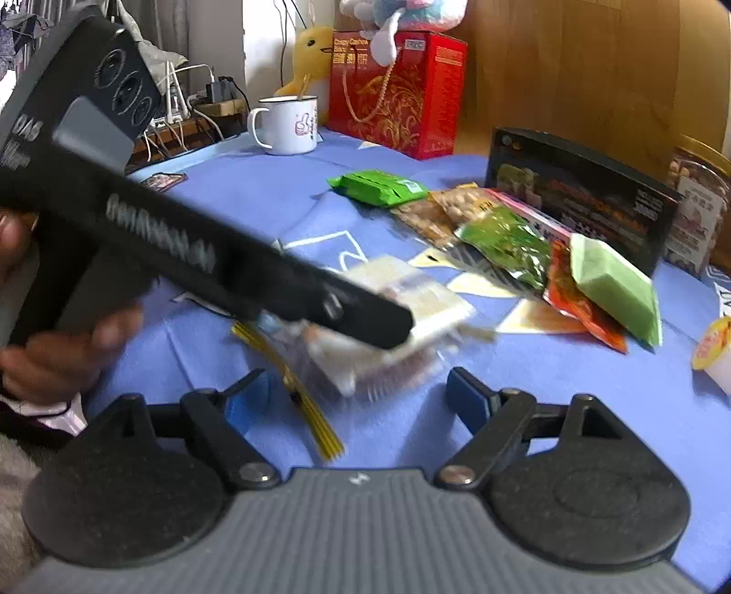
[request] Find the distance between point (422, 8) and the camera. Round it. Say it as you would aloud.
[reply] thirty-four centimetres
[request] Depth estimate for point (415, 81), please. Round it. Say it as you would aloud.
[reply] forty-one centimetres
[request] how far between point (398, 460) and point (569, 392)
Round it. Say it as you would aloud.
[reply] ten centimetres
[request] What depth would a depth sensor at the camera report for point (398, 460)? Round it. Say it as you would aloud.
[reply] thirteen centimetres
